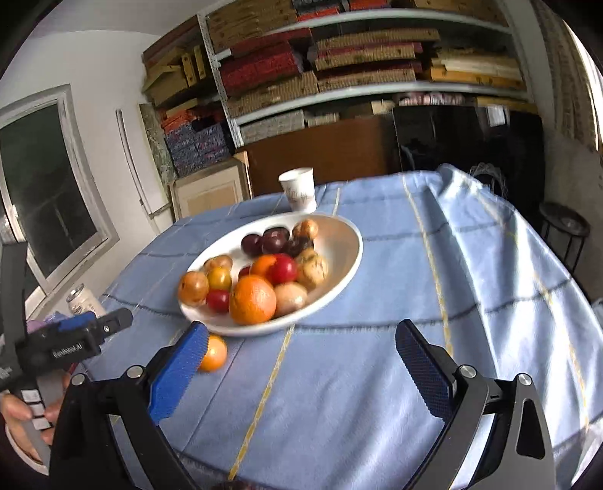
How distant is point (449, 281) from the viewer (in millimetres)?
226

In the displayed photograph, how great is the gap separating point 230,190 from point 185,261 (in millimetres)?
1020

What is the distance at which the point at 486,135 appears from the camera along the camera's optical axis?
83.3 centimetres

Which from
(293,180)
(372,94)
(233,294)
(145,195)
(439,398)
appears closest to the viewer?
(439,398)

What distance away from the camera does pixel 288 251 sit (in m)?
0.32

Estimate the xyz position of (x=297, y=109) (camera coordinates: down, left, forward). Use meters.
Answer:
(-0.790, 0.025, 1.204)

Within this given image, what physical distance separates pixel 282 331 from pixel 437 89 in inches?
55.07

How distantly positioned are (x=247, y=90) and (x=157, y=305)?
49.42 inches

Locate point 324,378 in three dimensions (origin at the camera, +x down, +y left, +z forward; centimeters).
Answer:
(11.5, -1.9, 17.9)

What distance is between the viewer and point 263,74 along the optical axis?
993 mm

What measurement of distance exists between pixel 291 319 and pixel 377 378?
0.303 feet

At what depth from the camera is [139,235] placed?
1306 millimetres

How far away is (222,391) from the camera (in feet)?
0.60

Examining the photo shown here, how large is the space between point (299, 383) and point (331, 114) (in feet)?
4.51

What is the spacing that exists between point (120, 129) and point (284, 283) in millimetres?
1683

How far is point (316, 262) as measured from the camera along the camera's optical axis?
10.02 inches

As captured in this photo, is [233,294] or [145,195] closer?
[233,294]

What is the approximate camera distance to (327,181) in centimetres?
129.3

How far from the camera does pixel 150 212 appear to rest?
54.60 inches

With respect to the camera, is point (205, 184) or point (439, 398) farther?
point (205, 184)

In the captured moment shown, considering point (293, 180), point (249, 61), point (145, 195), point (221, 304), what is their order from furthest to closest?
point (145, 195), point (249, 61), point (293, 180), point (221, 304)

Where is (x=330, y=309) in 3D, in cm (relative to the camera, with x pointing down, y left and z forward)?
(7.0, -3.2, 24.8)

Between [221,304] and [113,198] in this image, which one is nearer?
[221,304]
